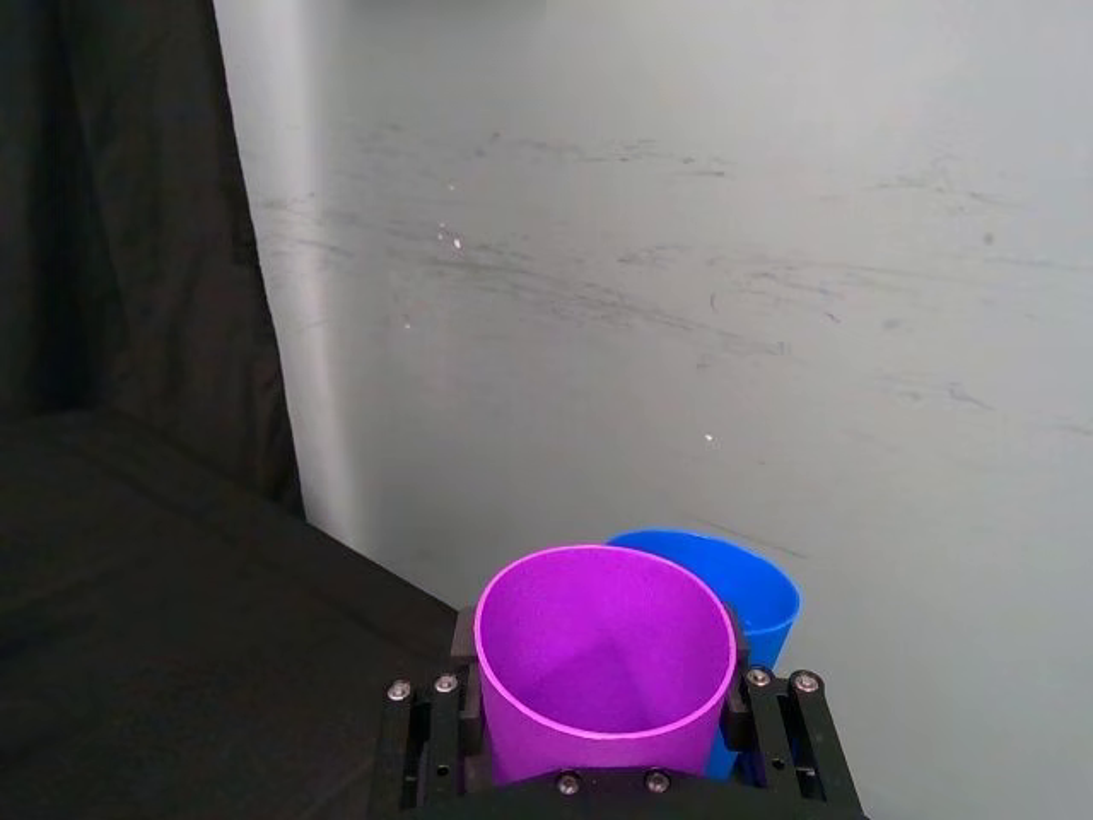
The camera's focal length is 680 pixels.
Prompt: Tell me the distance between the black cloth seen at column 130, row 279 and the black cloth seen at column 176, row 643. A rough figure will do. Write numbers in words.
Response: five hundred twelve millimetres

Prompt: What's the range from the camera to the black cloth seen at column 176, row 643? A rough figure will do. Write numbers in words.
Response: four hundred seventeen millimetres

